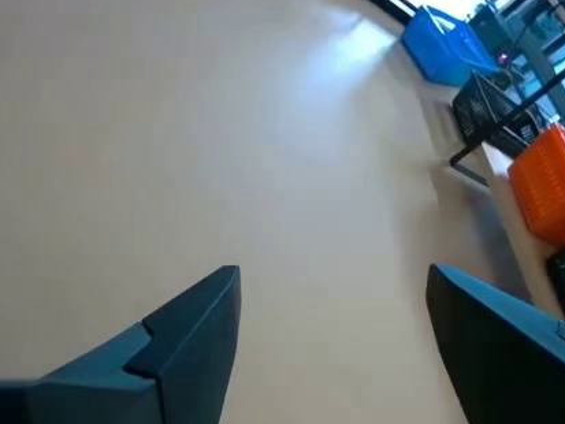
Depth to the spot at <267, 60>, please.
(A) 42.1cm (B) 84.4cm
(A)
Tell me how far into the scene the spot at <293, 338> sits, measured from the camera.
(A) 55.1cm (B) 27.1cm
(B)
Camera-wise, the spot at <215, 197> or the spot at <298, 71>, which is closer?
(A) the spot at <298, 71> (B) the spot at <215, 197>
(B)
